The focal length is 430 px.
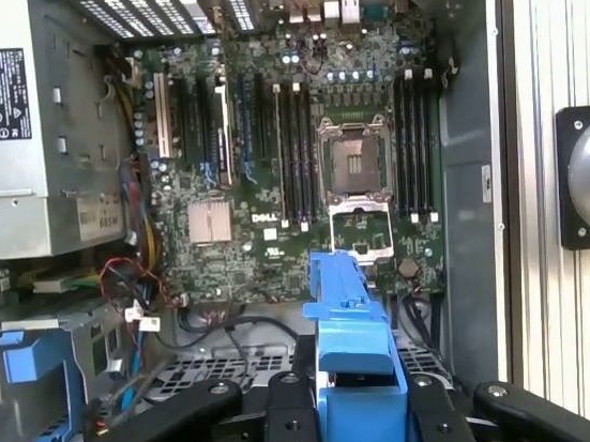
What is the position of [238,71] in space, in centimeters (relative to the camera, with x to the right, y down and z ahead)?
(-6.0, -15.8, 45.0)

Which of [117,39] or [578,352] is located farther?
[578,352]

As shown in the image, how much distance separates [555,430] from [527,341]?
45.4 cm

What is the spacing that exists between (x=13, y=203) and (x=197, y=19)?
0.231 m

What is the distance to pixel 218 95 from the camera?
1.264 ft

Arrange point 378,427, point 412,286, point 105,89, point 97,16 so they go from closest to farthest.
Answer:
point 378,427 → point 97,16 → point 105,89 → point 412,286

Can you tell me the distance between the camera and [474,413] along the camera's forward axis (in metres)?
0.111

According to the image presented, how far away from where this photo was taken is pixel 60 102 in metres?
0.340

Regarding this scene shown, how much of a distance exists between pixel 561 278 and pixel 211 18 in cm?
47.8

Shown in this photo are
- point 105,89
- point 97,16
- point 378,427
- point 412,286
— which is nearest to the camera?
point 378,427

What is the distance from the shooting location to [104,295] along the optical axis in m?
0.415

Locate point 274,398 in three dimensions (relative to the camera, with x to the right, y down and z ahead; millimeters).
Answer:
(-5, 45, 106)

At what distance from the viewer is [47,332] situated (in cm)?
35.6

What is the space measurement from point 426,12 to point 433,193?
0.179 metres

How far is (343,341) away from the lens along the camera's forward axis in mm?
112

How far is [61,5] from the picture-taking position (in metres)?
0.348

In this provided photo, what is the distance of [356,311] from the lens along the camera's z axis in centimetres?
13.5

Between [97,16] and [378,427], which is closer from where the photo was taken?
[378,427]

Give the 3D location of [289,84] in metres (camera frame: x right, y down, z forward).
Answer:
(-0.005, -0.144, 0.448)

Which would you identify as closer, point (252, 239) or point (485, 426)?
point (485, 426)

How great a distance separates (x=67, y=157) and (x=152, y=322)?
17.8 centimetres

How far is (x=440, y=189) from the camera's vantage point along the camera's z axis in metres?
0.452

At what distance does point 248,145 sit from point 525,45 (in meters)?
0.328
